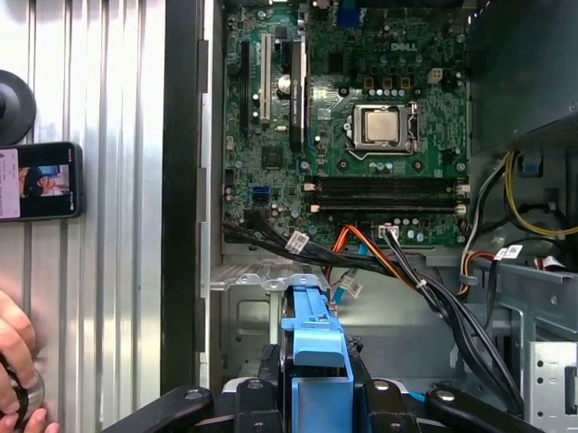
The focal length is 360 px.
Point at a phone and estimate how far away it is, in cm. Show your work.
Pixel: (41, 180)
Edges: (39, 143), (42, 218)
Size in the image = sqrt((42 - 39)**2 + (218 - 143)**2) = 75 px
Real size ~ 7.8 cm
Distance = focal length * real size / size in the image = 360 * 7.8 / 75 = 37.4 cm
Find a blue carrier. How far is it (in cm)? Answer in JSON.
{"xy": [315, 335], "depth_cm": 12.7}
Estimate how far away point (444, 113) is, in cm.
36.0
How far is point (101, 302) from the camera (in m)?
0.378
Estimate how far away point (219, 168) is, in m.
0.347
